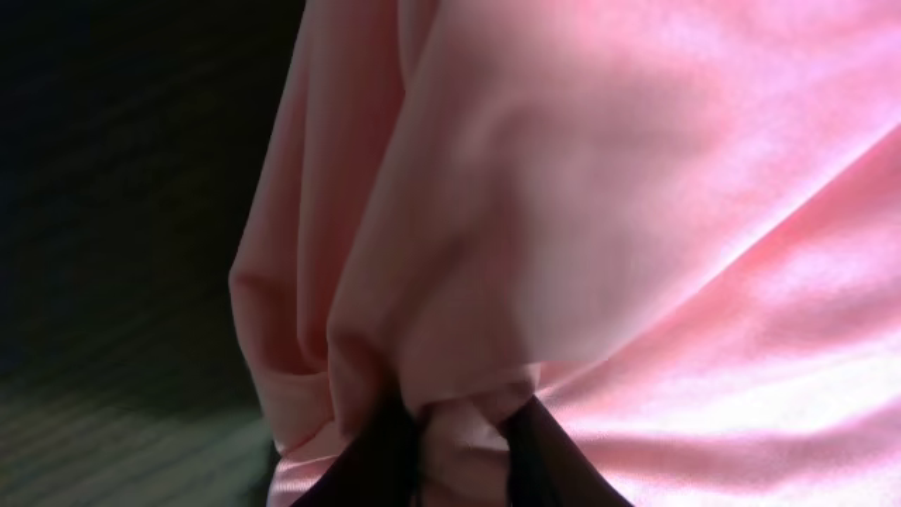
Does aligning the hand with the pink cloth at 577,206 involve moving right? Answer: Yep
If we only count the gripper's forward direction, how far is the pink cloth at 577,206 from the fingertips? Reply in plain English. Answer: Only counting the approach direction, the pink cloth at 577,206 is forward of the fingertip plane by 1.0 cm.
